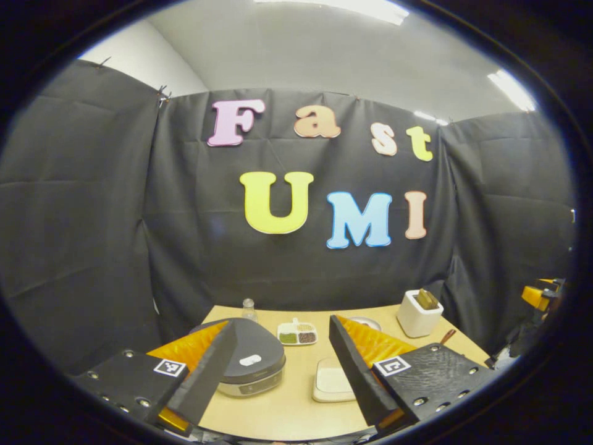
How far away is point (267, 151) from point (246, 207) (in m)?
0.346

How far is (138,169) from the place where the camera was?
29.48 inches

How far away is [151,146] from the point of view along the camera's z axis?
2.645ft

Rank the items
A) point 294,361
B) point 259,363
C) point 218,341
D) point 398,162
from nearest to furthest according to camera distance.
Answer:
point 218,341
point 259,363
point 294,361
point 398,162

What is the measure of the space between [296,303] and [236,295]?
13.13 inches

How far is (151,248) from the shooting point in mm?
841

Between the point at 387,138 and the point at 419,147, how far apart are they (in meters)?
0.276

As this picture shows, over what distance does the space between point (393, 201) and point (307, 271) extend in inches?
26.12

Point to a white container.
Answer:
(332, 387)

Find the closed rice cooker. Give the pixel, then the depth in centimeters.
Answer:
(251, 364), 32.7 centimeters

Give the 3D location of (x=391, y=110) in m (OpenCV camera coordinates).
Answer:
(0.669, -0.873, 1.032)

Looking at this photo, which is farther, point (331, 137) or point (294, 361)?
point (331, 137)

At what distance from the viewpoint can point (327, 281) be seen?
40.33 inches

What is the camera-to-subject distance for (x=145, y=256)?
0.777m

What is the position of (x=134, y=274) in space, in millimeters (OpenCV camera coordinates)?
(-779, 281, 688)

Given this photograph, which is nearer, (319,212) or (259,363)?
(259,363)

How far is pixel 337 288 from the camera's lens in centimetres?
103.6

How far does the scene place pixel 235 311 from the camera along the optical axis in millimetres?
886

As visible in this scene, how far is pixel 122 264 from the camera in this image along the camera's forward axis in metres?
0.626
